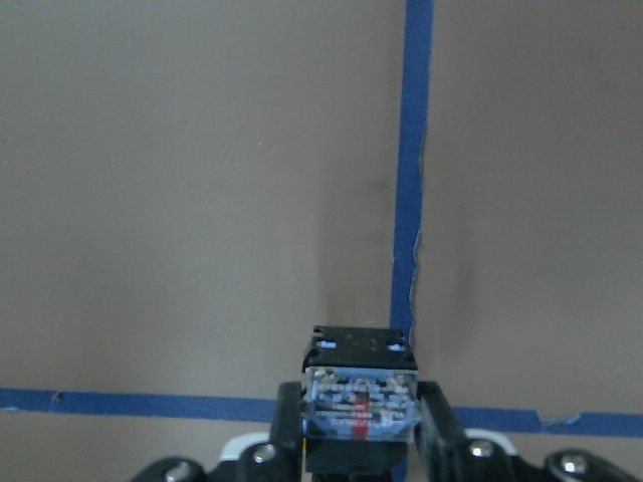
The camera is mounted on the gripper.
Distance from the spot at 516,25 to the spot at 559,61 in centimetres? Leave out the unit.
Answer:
2
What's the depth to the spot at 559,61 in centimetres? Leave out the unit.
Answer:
17
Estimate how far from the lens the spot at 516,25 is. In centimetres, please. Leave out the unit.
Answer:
17
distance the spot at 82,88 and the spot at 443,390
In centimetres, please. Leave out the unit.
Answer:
18
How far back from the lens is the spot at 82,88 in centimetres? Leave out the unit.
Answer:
18
